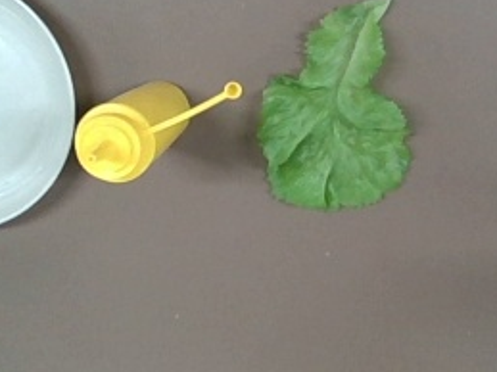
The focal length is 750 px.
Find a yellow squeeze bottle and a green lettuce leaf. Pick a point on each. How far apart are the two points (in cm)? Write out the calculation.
Yellow squeeze bottle: at (133, 127), depth ≈ 42.6 cm
Green lettuce leaf: at (334, 137), depth ≈ 55.9 cm
Gap across the image ≈ 12.2 cm
Depth gap = 55.9 - 42.6 = 13.3 cm
Straight-line distance = sqrt(gap across the image^2 + depth gap^2) = sqrt(12.2^2 + 13.3^2) = 18.0 cm
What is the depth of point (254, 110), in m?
0.57
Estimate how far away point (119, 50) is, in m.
0.57
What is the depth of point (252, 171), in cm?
58.1
